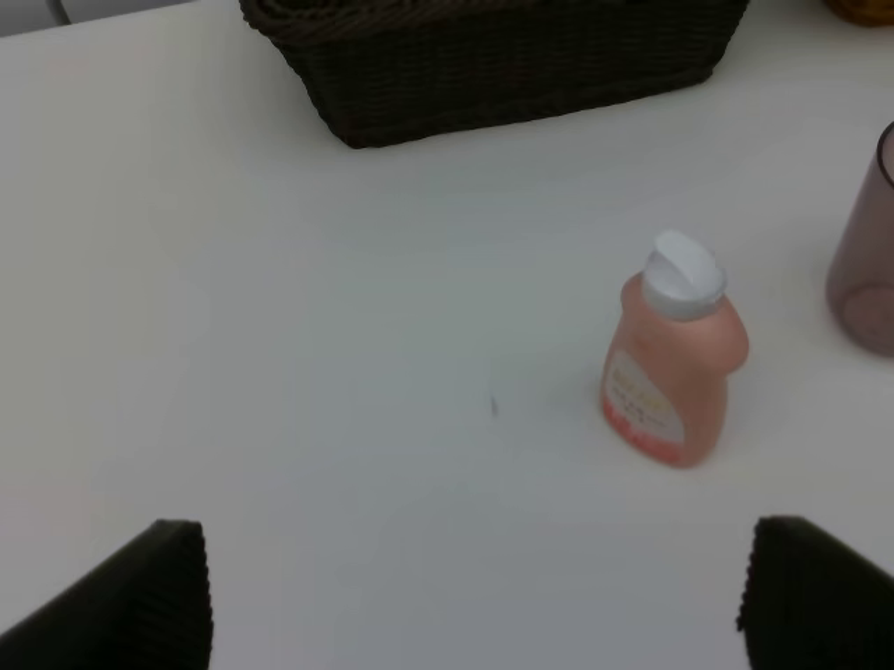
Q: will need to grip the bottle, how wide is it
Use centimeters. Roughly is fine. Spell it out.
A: Five centimetres
